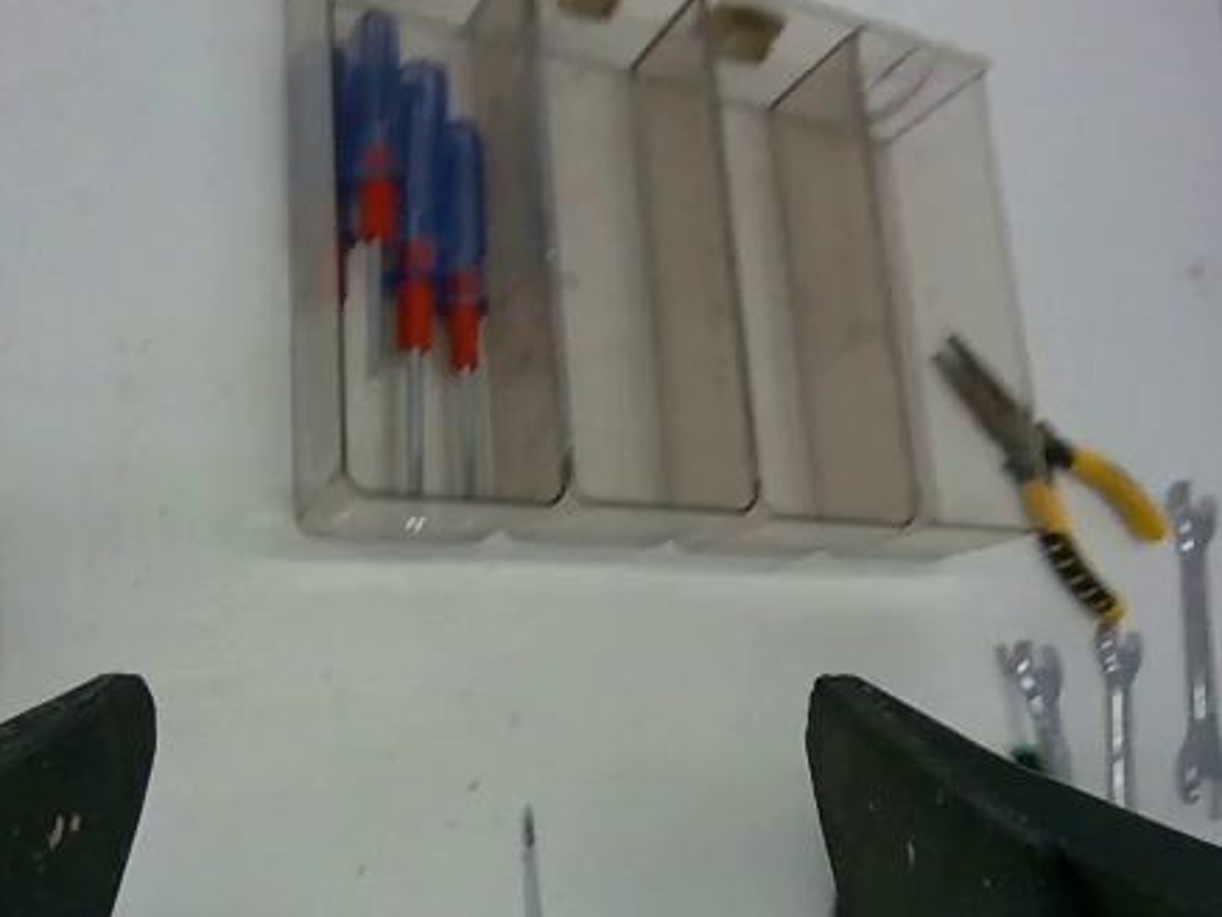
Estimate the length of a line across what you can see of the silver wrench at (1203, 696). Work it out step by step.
True size ≈ 17.2 cm
Edge pixels: (1196, 498), (1208, 811)
Apparent size = √((1208 − 1196)² + (811 − 498)²) = 313 px
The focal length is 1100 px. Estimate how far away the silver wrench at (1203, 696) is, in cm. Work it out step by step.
Distance from the camera = focal length × true size / apparent size = 1100 × 17.2 / 313 = 60.4 cm
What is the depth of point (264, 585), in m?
0.367
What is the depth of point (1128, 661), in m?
0.550
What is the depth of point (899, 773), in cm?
11.4
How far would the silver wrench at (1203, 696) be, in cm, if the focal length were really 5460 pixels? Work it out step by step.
Distance from the camera = focal length × true size / apparent size = 5460 × 17.2 / 313 = 300.0 cm
